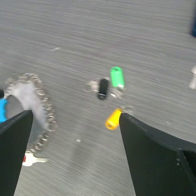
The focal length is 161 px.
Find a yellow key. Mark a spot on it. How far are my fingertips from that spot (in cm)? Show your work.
Where the fingertips would meet: at (74, 117), depth ≈ 14.9 cm
Yellow key: at (112, 119), depth ≈ 31.2 cm
Ahead = object depth - fingertip depth = 31.2 - 14.9 = 16.3 cm
Right of the fingertips ≈ 7.1 cm
Down from the fingertips ≈ 2.4 cm
Total distance = √(ahead² + right² + down²) = √(16.3² + 7.1² + 2.4²) = 17.9 cm
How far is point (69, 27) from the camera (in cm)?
43.1
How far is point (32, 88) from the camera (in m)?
0.382
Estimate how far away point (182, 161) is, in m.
0.062
